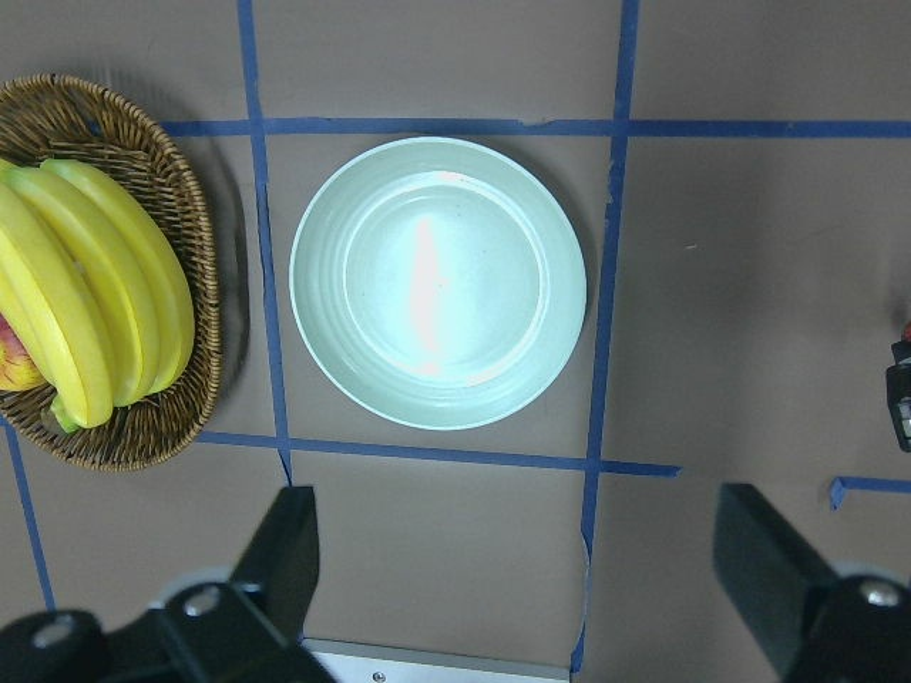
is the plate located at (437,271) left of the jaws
yes

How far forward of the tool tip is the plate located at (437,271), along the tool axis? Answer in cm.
30.1

